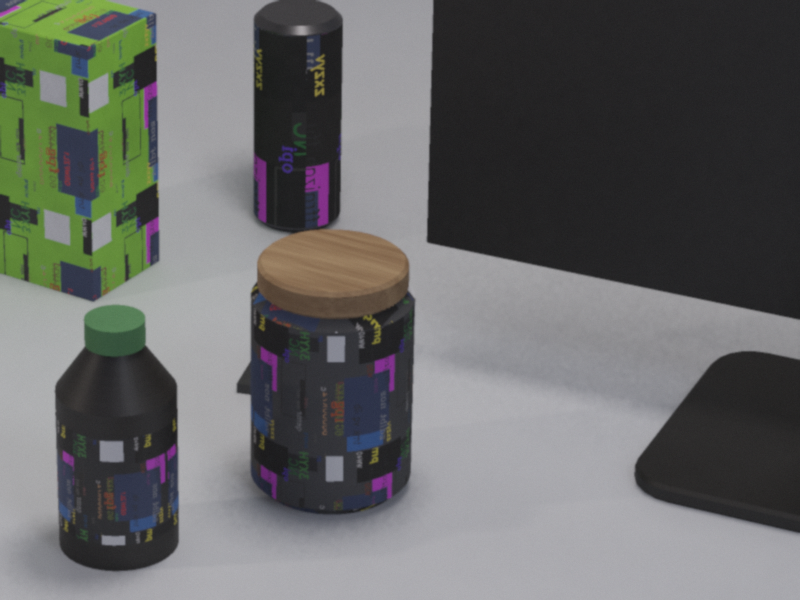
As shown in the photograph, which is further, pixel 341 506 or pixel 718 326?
pixel 718 326

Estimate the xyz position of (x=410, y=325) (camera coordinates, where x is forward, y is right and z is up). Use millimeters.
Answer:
(1617, 5, -13)

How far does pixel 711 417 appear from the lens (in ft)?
5.65

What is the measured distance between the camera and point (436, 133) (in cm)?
171.9

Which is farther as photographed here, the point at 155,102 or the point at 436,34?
the point at 155,102

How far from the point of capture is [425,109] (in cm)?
211.7

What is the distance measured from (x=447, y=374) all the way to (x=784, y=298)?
0.21 meters

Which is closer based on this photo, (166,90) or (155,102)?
(155,102)

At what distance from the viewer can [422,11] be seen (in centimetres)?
227.6

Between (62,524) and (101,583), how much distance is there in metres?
0.04

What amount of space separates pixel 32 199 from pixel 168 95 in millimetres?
299

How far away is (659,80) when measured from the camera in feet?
5.42

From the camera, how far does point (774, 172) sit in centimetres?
164.6

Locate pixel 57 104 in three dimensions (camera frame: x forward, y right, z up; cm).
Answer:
(180.9, -19.3, 11.0)

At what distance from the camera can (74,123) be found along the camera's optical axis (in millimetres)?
1807

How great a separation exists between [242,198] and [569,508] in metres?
0.42

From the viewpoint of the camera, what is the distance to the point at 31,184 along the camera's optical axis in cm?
184.3
